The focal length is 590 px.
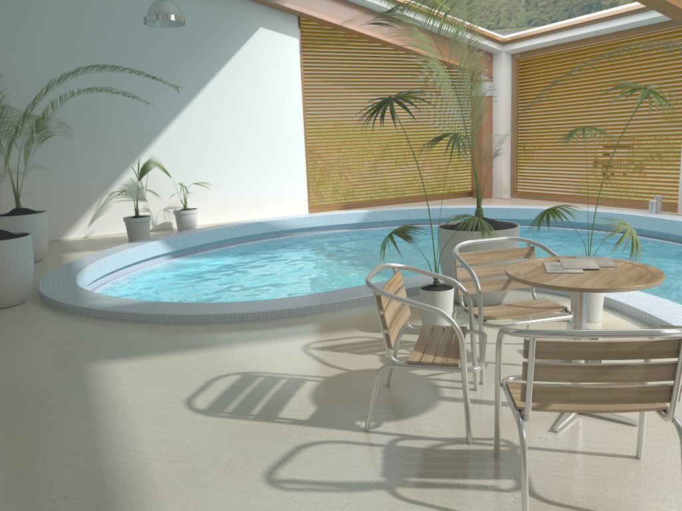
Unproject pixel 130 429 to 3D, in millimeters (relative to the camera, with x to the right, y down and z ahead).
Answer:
(-1057, 876, 2971)

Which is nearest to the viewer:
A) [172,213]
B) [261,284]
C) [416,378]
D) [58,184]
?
[416,378]

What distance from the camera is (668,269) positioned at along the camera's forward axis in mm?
6859

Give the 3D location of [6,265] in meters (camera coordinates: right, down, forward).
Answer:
(-3.01, 0.09, 5.31)

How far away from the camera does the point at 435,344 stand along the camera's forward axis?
2.95 metres

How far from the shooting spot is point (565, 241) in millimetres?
8887

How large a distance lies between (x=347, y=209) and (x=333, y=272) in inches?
184

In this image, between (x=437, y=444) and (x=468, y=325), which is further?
(x=468, y=325)

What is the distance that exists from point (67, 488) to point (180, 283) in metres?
4.96

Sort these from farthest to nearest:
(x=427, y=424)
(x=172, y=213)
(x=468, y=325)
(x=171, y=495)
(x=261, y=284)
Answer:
(x=172, y=213), (x=261, y=284), (x=468, y=325), (x=427, y=424), (x=171, y=495)

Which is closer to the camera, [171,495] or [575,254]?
[171,495]

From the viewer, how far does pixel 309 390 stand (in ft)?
10.9

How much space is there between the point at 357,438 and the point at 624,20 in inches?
375

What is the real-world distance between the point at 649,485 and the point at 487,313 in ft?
4.20

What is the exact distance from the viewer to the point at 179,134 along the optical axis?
33.4 feet

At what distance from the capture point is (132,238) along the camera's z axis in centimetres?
912

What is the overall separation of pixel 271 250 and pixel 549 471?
7192 millimetres

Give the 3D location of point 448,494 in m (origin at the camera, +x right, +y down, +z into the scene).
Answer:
(0.42, 0.94, 2.31)

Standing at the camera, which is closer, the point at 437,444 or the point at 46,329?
the point at 437,444

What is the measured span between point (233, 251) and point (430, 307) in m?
7.10

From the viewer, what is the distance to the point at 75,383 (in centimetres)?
360

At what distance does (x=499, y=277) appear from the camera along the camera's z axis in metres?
4.67

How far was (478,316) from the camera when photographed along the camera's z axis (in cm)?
327
